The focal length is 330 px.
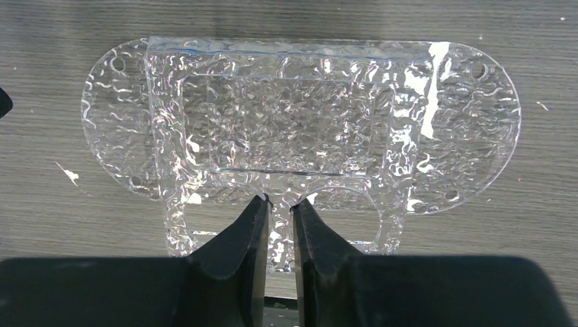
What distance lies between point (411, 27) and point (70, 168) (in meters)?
0.26

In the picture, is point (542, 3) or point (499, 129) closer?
point (542, 3)

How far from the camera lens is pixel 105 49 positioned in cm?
21.7

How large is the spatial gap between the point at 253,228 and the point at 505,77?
193 millimetres

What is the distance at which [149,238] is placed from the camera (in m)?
0.27

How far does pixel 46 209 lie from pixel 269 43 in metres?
0.23

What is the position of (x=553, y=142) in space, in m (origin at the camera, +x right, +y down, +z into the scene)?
(0.175, -0.014, 0.217)

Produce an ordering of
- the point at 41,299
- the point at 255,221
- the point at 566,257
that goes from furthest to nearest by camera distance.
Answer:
the point at 566,257 > the point at 255,221 > the point at 41,299

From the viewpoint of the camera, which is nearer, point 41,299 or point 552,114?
point 41,299

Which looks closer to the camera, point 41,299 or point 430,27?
point 41,299

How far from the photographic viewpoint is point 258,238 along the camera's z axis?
9.6 centimetres

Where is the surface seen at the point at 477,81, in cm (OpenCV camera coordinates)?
(11.9, -5.2, 20.7)

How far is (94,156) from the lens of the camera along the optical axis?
0.24m

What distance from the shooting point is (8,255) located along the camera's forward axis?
0.29 m

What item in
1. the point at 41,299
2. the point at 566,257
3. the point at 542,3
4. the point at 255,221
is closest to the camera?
the point at 41,299

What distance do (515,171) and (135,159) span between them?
0.27 m

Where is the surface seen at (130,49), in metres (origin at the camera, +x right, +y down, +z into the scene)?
(-0.105, -0.075, 0.215)

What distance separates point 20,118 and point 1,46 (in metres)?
0.05

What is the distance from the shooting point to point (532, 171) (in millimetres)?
225

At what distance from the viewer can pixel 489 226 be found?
0.24 meters

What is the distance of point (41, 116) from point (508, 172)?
1.100 ft

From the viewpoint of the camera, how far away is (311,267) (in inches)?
2.80

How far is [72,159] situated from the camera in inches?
9.78
